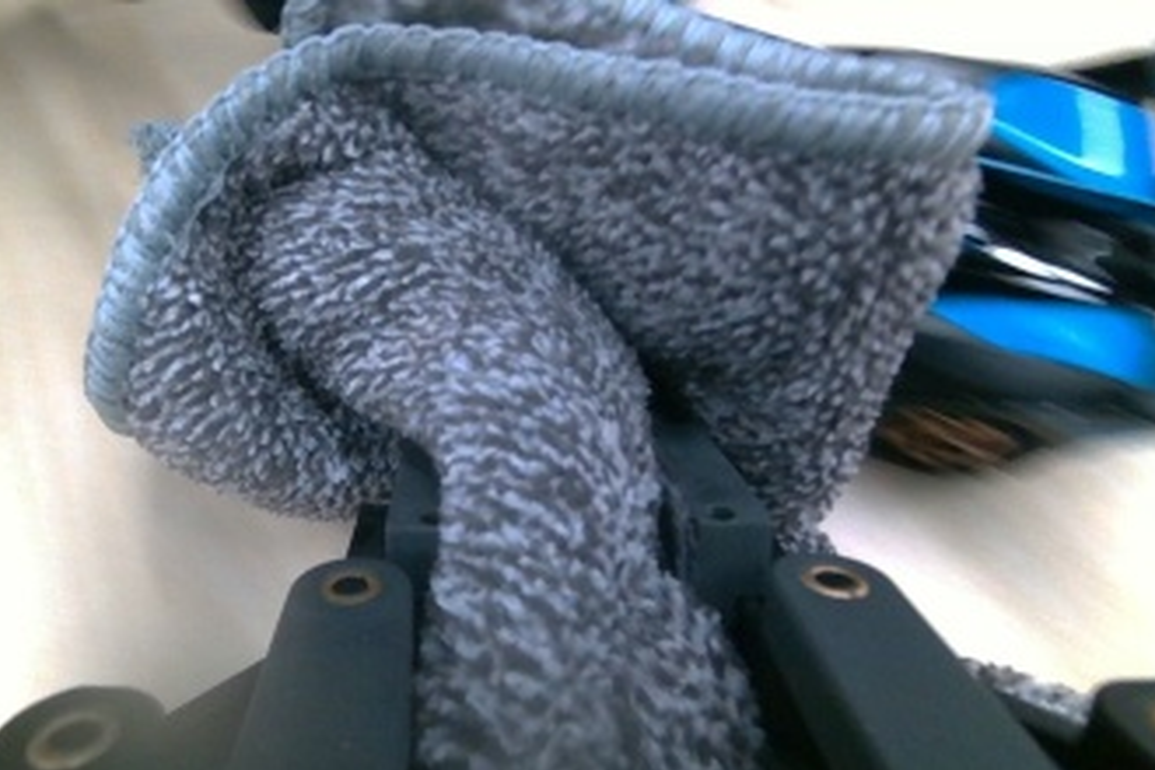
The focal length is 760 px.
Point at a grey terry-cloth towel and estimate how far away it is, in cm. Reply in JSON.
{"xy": [526, 299], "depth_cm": 8.0}
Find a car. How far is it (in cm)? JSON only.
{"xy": [1065, 246], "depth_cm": 11.2}
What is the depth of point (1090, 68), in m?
0.120
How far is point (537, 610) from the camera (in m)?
0.064
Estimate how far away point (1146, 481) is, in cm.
12.4
